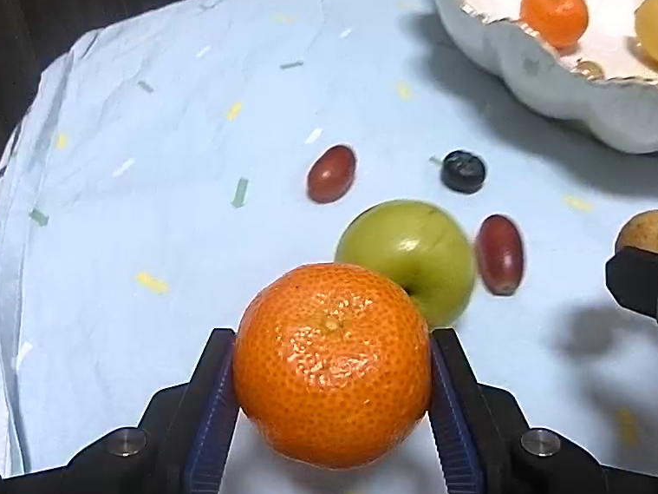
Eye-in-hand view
Looking from the camera, where would a wedge on the blueberry stop it from drifting sideways into the orange seen at (330, 354), left or right?
=> Left.
Which way would you flick the orange seen at (330, 354), right or left from the camera's view, to widen its gap to the blueberry?
=> Left.
In a depth map coloured red for near and blue for far, would the apple be redder than the orange seen at (330, 354)?
=> No.
Ranking the objects by how close they appear to the image's bottom edge, closest first, does the apple rank above the orange seen at (330, 354)?
=> No.
Flicking between left and right images of a stereo camera here, which would appear to jump more: the blueberry or the orange seen at (330, 354)?
=> The orange.
